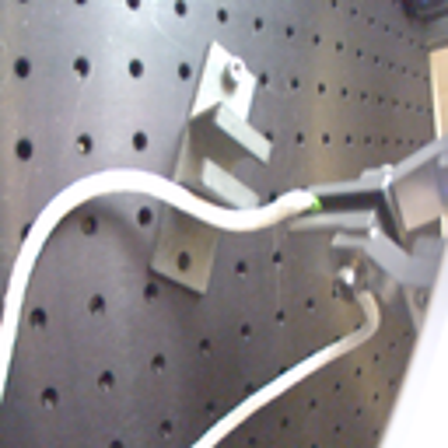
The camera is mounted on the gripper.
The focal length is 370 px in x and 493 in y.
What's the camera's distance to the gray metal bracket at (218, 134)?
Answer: 15.4cm
